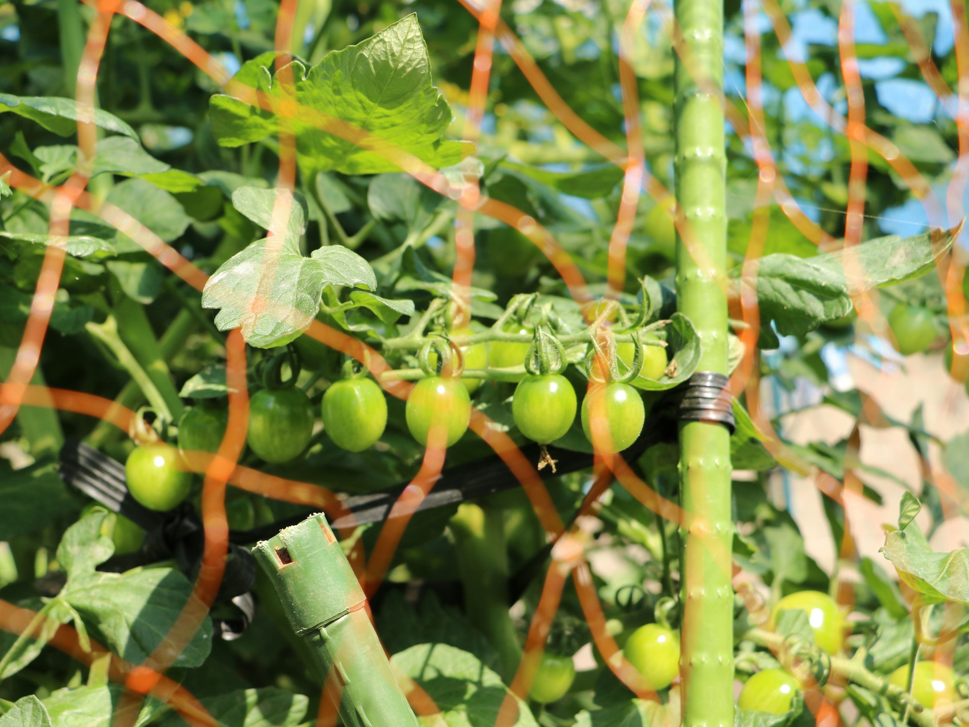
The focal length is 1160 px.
depth of the serrated green leaf at [353, 99] (m)	0.368
depth at the green tomato at [279, 424] (m)	0.396
the green tomato at [279, 424] ↔ the serrated green leaf at [353, 99] distance (m)	0.110
